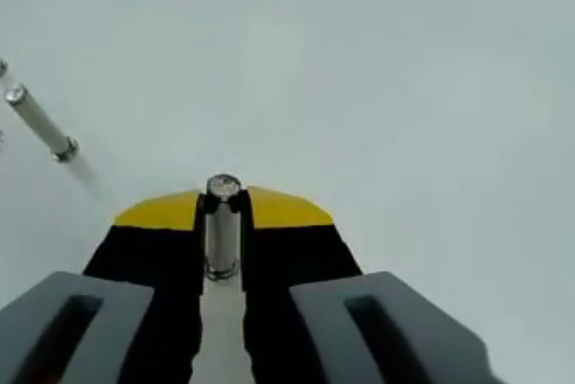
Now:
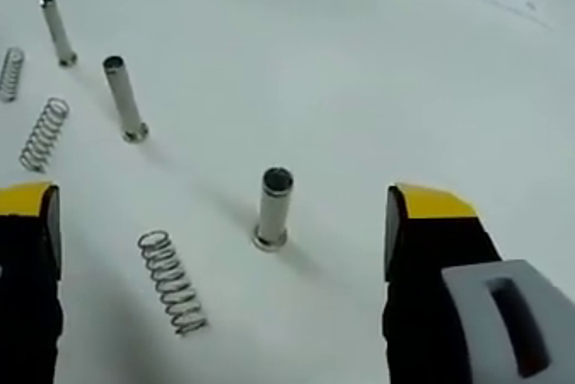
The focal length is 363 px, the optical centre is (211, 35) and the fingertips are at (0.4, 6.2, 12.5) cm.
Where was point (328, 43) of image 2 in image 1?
[280, 14]
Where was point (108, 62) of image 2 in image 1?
[15, 92]
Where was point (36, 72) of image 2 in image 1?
out of view
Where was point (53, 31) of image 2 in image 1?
out of view
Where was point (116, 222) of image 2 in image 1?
[51, 251]
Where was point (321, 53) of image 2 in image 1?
[272, 28]
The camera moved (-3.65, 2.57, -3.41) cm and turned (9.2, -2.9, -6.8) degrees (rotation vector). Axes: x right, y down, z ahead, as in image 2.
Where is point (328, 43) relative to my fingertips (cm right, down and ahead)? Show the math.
Match in image 1: (280, 14)
Lens distortion: small
Without the rotation = (280, 14) rotated by (-9.2, 2.9, 6.8) degrees = (298, 82)
Disparity in y = 82 - 43 = 39 px
Pixels from centre = 82 - 35 = 47 px
Depth = (focal length · move down - pixels from centre · move ahead) / disparity = (363 · 2.57 - 47 · (-3.41)) / 39 = (932.91 - (-160.27)) / 39 = 1093.18 / 39 = 28.0 cm
Right of the camera ≈ 9.3 cm
Down from the camera ≈ 0.6 cm
From the fingertips = (right, down, depth) - fingertips = (9.3, 0.6, 28.0) - (0.4, 6.2, 12.5) = (8.9, -5.6, 15.5) cm
If I closed now, would that point be between the fingertips? no
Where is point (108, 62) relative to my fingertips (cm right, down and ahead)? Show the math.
Match in image 1: (15, 92)
Lens distortion: too large to triangulate
Estimated depth ≈ 18.7 cm
Right of the camera ≈ -5.5 cm
Down from the camera ≈ 1.4 cm
From the fingertips = (right, down, depth) - fingertips = (-5.5, 1.4, 18.7) - (0.4, 6.2, 12.5) = (-5.9, -4.8, 6.2) cm
If I closed now, would that point be between the fingertips? no
